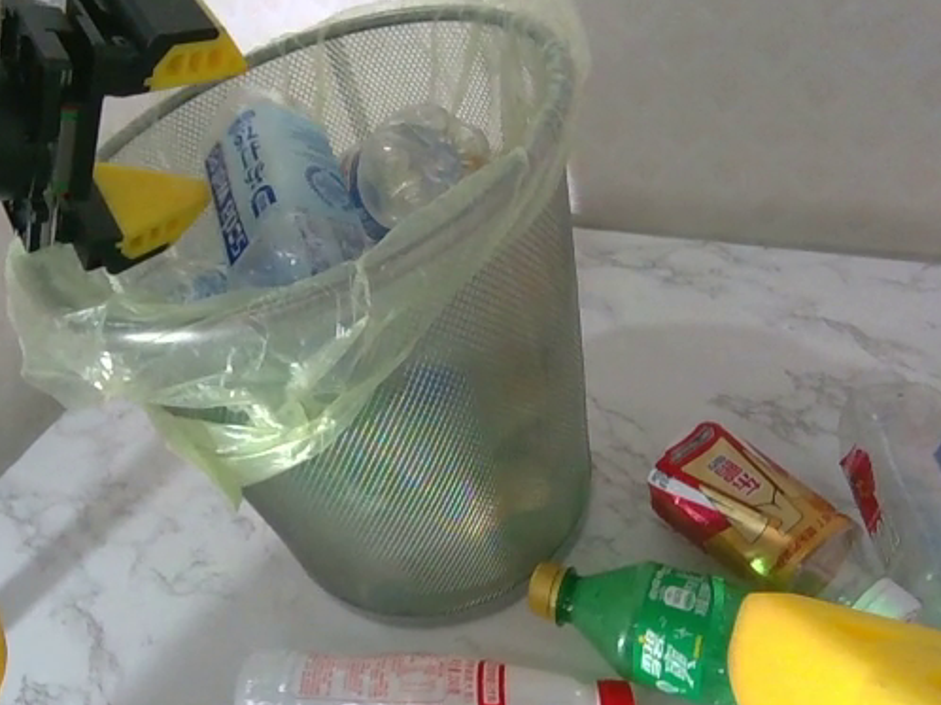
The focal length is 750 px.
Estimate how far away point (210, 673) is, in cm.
47.6
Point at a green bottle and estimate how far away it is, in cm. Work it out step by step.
Pixel: (667, 620)
Opposite edges: (626, 677), (651, 562)
Size in pixels = sqrt((651 - 626)^2 + (677 - 562)^2) = 118 px
Real size ≈ 5.7 cm
Depth = focal length * real size / size in pixels = 750 * 5.7 / 118 = 36.2 cm
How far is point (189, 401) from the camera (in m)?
0.265
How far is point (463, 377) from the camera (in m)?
0.314
